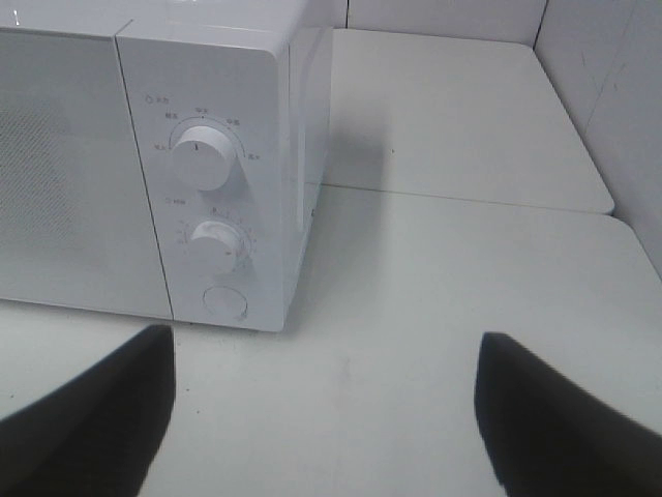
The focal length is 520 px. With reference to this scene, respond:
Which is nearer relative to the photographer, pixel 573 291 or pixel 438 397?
pixel 438 397

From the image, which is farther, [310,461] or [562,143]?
[562,143]

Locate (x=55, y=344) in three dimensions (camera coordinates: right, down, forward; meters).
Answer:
(-0.225, 0.093, 0.425)

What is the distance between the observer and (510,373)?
0.105 m

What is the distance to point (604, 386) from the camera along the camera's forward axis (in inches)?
16.10

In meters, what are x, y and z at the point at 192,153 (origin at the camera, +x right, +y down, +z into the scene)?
(-0.082, -0.045, 0.307)

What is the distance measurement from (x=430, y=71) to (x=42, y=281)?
0.673 meters

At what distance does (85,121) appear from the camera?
318 millimetres

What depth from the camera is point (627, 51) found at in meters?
0.617

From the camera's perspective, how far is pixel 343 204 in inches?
22.94

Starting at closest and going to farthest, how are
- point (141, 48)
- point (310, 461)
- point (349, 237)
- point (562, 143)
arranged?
point (141, 48), point (310, 461), point (349, 237), point (562, 143)

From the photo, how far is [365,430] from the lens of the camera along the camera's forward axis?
1.228 feet

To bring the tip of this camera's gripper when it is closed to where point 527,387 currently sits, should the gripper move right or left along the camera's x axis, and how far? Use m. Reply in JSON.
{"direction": "right", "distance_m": 0.036}

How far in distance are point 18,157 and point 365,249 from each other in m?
0.309

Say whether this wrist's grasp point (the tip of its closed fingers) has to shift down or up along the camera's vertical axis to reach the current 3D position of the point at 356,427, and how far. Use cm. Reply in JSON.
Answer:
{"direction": "down", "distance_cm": 11.1}

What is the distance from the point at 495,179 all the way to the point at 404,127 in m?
0.157

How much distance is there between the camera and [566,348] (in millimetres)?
436

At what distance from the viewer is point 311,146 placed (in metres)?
0.464

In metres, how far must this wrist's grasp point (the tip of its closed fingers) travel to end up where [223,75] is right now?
0.216

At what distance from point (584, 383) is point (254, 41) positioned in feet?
1.156

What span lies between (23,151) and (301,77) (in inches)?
7.40

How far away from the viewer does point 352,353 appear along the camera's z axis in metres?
0.426

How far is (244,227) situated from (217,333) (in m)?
0.127

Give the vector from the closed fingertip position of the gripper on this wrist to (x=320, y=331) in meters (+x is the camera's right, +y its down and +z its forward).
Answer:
(-0.010, 0.056, 0.323)

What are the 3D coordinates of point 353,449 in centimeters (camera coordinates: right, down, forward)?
(1.5, 15.3, 36.3)

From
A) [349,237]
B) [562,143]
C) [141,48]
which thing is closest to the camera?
[141,48]

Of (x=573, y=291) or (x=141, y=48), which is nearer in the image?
(x=141, y=48)
